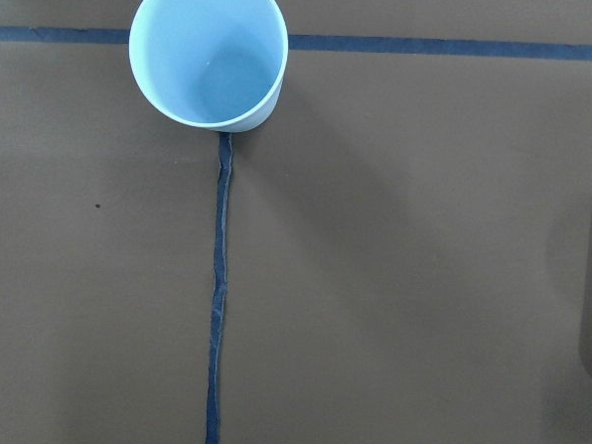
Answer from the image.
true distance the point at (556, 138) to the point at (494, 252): 8 centimetres
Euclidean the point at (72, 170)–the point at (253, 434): 22 centimetres
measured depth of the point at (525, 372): 30 centimetres
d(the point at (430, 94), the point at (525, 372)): 19 centimetres
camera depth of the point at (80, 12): 30 centimetres
